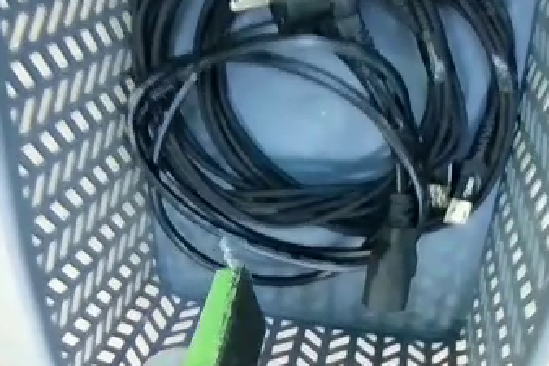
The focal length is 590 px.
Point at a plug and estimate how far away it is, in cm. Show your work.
Location: (392, 259)
Endpoints: (379, 311), (410, 198)
Apparent span = sqrt((410 - 379)^2 + (311 - 198)^2) = 117 px
True span ≈ 5.9 cm
Depth = focal length * true span / apparent span = 590 * 5.9 / 117 = 29.8 cm
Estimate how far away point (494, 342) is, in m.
0.273
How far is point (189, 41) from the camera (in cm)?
29.9
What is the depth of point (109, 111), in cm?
28.7
